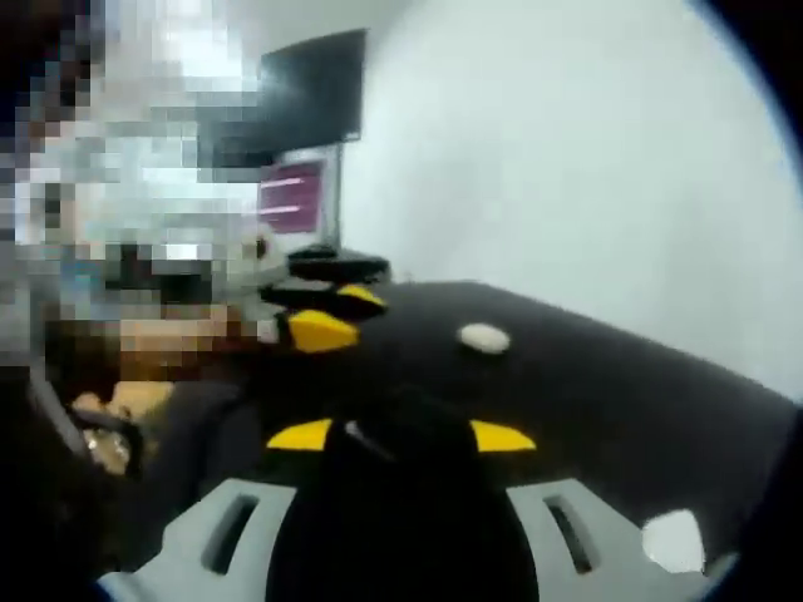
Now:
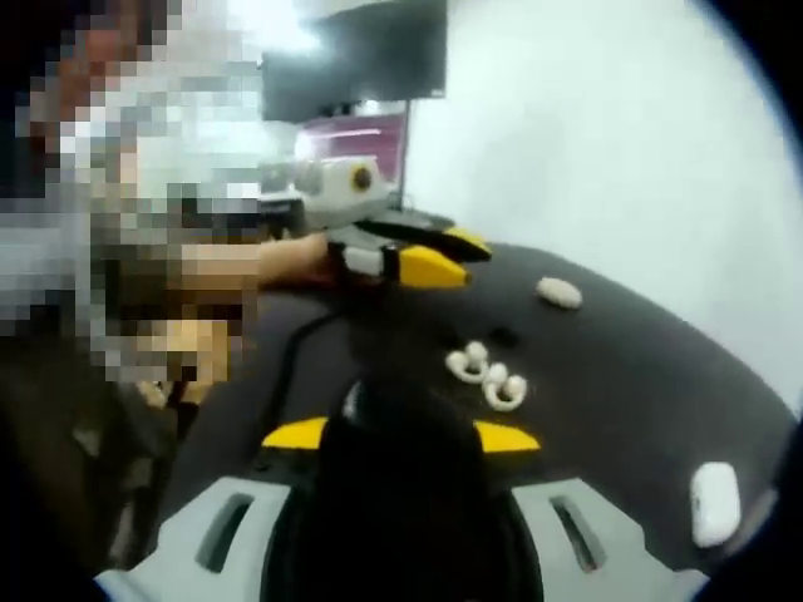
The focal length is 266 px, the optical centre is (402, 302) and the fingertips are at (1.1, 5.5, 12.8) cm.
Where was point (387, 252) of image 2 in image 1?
[280, 320]
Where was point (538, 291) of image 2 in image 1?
[460, 340]
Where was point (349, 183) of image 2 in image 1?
[247, 254]
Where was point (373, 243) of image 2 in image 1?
[268, 312]
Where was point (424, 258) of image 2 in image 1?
[313, 323]
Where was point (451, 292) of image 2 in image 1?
[353, 352]
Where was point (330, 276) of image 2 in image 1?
[241, 348]
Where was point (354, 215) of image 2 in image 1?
[255, 283]
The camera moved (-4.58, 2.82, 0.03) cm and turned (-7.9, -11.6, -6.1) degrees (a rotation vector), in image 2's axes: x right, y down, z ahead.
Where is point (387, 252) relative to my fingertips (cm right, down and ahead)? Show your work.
In image 1: (280, 320)
Lens distortion: too large to triangulate
Depth ~ 19.9 cm
Right of the camera = (x - centre x) * depth / focal length = (387 - 402) * 19.9 / 266 = -1.1 cm
Down from the camera = (y - centre y) * depth / focal length = (252 - 302) * 19.9 / 266 = -3.7 cm
From the fingertips = (right, down, depth) - fingertips = (-1.1, -3.7, 19.9) - (1.1, 5.5, 12.8) = (-2.2, -9.2, 7.1) cm
Between the fingers? no
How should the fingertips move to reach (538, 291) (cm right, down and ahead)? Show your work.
In image 1: (460, 340)
Lens distortion: too large to triangulate
Depth ~ 31.1 cm
Right of the camera ~ 17.6 cm
Down from the camera ~ -1.4 cm
From the fingertips = (right, down, depth) - fingertips = (17.6, -1.4, 31.1) - (1.1, 5.5, 12.8) = (16.5, -6.9, 18.3) cm
Between the fingers? no
